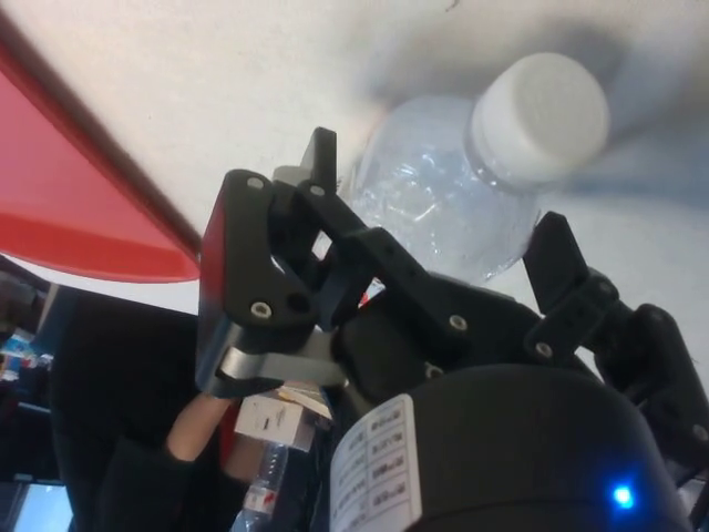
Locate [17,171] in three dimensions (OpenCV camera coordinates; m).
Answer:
(-0.214, -0.068, 0.429)

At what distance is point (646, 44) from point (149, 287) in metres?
0.566

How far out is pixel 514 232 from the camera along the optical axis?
21.3 centimetres

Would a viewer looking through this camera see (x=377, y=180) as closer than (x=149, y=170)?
Yes

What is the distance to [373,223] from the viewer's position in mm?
224

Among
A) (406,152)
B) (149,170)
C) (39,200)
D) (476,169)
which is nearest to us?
(476,169)

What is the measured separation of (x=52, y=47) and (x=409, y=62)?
0.490 ft

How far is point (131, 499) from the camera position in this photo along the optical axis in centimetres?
147.4

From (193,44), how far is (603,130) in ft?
0.491

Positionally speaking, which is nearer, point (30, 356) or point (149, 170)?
point (149, 170)

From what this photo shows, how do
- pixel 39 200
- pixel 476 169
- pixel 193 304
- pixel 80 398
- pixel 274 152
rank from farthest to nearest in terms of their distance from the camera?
pixel 80 398 → pixel 193 304 → pixel 39 200 → pixel 274 152 → pixel 476 169

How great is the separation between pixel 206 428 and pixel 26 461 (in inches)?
73.33

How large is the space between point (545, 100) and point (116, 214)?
0.358 metres

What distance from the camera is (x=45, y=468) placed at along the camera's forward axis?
3041 millimetres

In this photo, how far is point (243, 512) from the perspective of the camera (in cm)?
155.8

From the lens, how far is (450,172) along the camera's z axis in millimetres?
198

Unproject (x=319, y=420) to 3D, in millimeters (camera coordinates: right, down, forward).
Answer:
(-88, 342, 1620)

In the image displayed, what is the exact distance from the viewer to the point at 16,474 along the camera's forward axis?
113.65 inches

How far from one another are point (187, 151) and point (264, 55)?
0.108 m

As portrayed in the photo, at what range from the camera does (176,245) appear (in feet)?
1.448

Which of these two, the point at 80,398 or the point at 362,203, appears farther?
the point at 80,398

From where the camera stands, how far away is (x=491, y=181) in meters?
0.189

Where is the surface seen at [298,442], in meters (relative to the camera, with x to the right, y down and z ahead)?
(-0.133, 0.378, 1.555)
